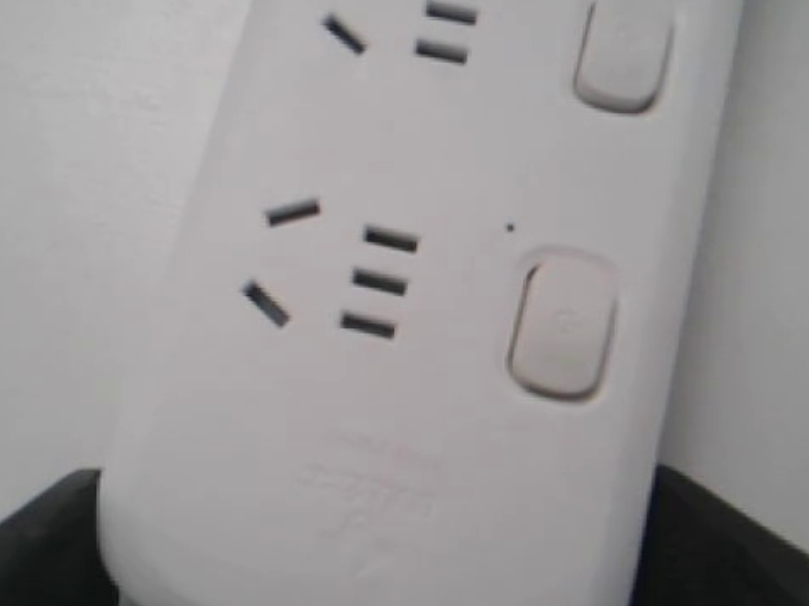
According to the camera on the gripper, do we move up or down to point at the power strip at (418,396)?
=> Up, in the camera frame.
